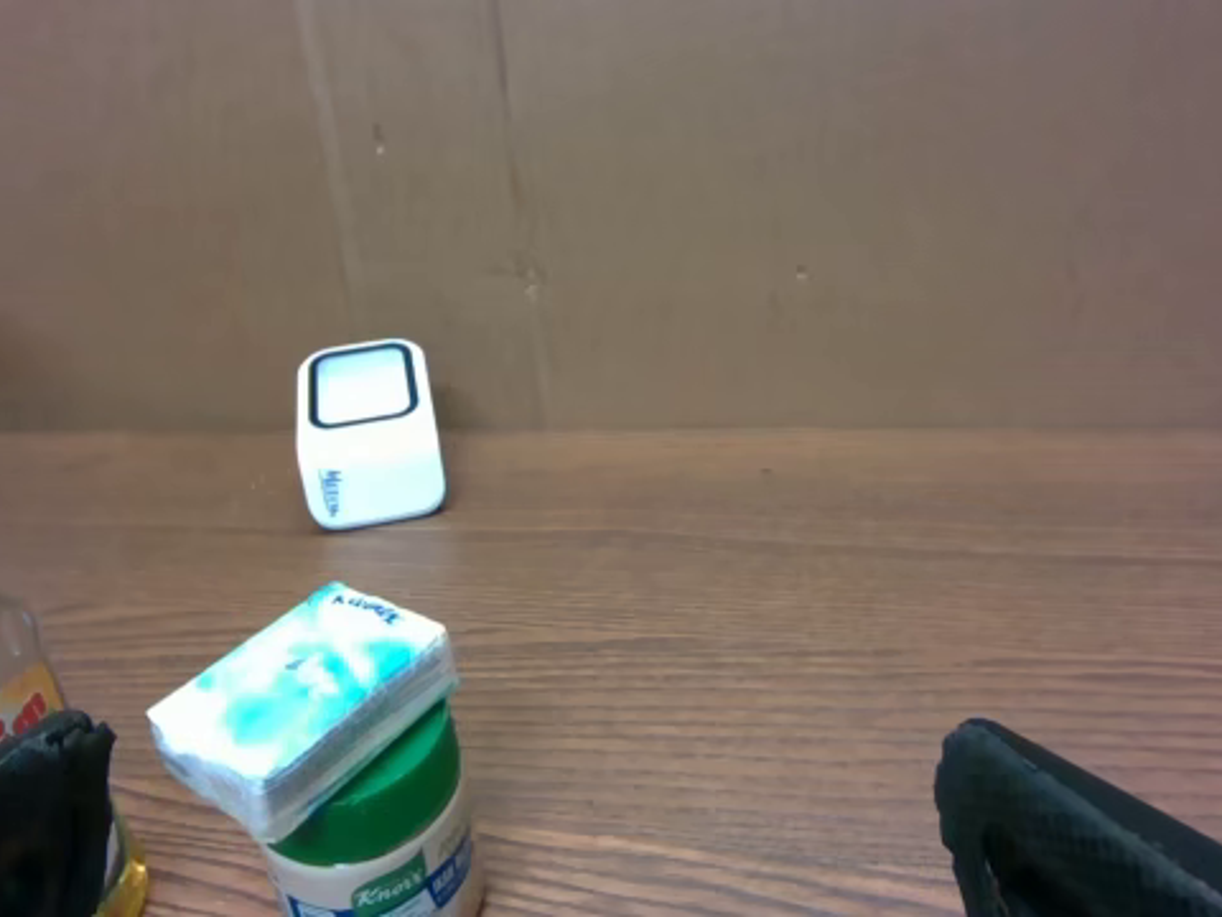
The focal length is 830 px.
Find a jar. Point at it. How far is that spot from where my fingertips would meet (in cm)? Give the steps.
Where the fingertips would meet: pixel (542, 758), depth ≈ 9.5 cm
Jar: pixel (375, 857), depth ≈ 23.3 cm
Ahead = object depth − fingertip depth = 23.3 − 9.5 = 13.8 cm
Right of the fingertips ≈ -4.8 cm
Down from the fingertips ≈ 7.9 cm
Straight-line distance = √(ahead² + right² + down²) = √(13.8² + (-4.8)² + 7.9²) = 16.6 cm
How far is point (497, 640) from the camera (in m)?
0.42
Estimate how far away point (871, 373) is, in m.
0.58
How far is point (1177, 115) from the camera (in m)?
0.47
